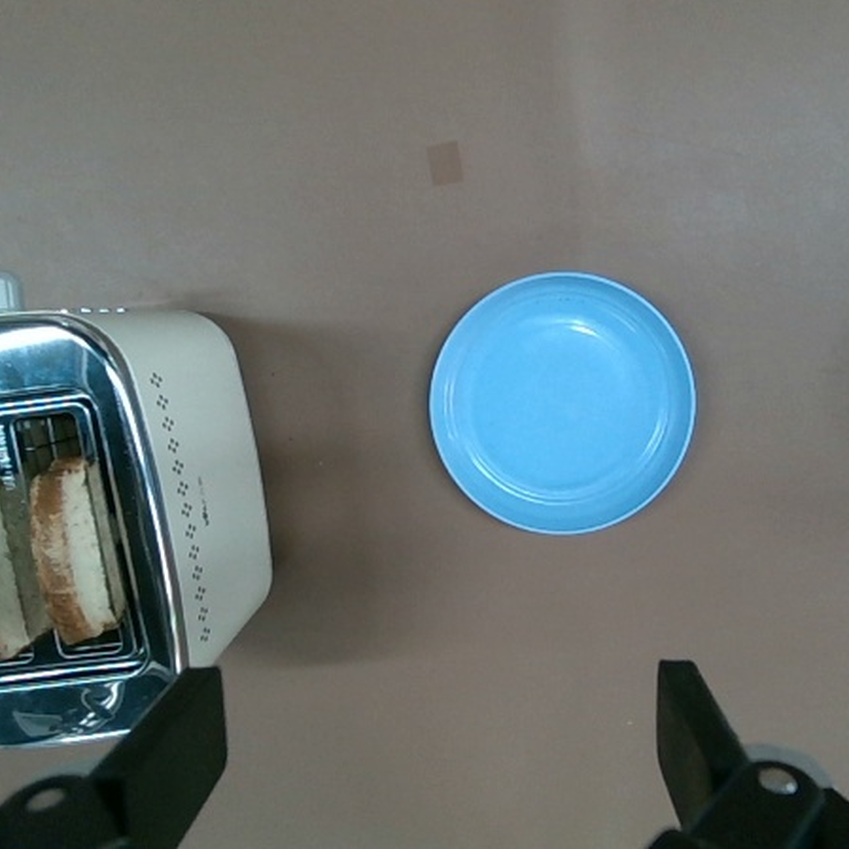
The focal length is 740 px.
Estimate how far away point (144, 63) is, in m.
0.545
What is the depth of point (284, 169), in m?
0.553
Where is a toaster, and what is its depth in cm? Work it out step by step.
Pixel: (4, 390)
Opposite edges: (42, 311), (109, 733)
Size in pixels = √((109 - 42)² + (733 - 311)²) = 427 px
Actual size ≈ 24.3 cm
Distance = focal length × actual size / size in pixels = 740 × 24.3 / 427 = 42.1 cm
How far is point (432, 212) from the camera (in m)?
0.556
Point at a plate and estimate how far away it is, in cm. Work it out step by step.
Pixel: (564, 386)
Opposite edges: (430, 402), (694, 402)
Size in pixels = 694 - 430 = 264 px
Actual size ≈ 20.0 cm
Distance = focal length × actual size / size in pixels = 740 × 20.0 / 264 = 56.1 cm
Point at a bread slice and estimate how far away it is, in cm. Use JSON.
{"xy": [67, 513], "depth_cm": 37.3}
